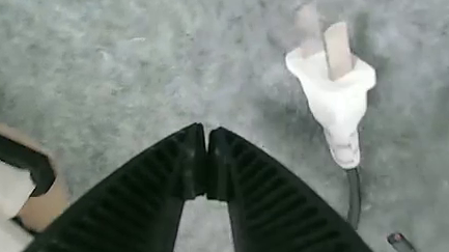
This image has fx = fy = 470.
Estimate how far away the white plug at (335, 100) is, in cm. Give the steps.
True size ≈ 2.1 cm
Edges: (312, 112), (374, 81)
Apparent size = √((374 − 312)² + (112 − 81)²) = 69 px
Depth = focal length × true size / apparent size = 470 × 2.1 / 69 = 14.3 cm
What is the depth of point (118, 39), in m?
0.142
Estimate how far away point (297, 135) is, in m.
0.150
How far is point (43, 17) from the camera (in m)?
0.142
